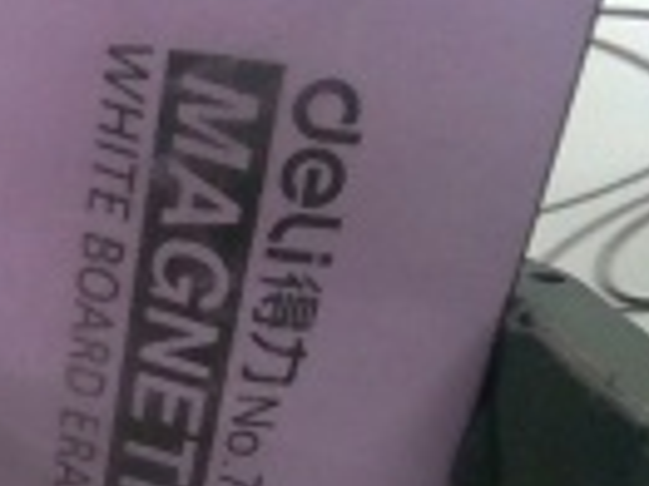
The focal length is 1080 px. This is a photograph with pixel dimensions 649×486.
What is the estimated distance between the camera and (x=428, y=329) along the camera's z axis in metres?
0.090

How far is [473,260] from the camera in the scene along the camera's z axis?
0.293ft

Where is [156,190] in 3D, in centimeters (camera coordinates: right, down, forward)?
(-1.3, -0.4, 8.0)

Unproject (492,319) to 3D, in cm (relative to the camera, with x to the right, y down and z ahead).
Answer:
(1.3, 0.6, 9.1)

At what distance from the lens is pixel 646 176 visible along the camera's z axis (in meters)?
0.165

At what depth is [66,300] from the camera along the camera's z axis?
0.265 ft

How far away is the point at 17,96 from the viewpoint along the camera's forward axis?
0.246ft

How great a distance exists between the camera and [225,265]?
0.275 ft

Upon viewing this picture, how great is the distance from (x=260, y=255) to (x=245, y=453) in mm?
17

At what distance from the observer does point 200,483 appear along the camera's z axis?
8.9cm

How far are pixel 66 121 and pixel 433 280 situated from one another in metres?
0.032

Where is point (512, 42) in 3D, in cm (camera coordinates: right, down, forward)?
(1.3, -1.5, 8.4)

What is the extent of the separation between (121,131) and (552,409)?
37 millimetres

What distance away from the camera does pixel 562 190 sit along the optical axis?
169 millimetres

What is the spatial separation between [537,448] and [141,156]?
0.120 feet

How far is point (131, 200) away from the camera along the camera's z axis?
8.0cm
